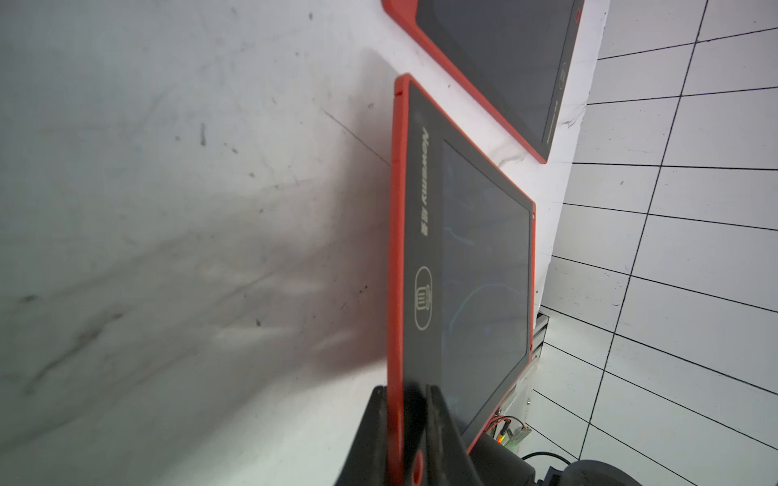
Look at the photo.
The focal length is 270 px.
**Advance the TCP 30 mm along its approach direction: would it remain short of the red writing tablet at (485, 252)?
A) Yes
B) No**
A

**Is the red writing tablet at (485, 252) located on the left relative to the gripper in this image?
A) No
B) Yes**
A

